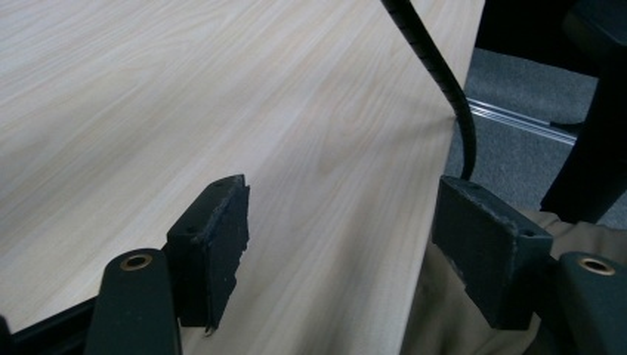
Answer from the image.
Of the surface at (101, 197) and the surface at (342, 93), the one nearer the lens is the surface at (101, 197).
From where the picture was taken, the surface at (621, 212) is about 1015 millimeters away.
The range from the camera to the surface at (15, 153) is 195 millimeters.
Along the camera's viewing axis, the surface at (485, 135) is 1164 millimeters out.
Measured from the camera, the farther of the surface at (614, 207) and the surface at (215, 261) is the surface at (614, 207).
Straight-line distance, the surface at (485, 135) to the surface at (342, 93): 1099 millimeters.
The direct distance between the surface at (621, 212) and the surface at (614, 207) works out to 28 millimeters.
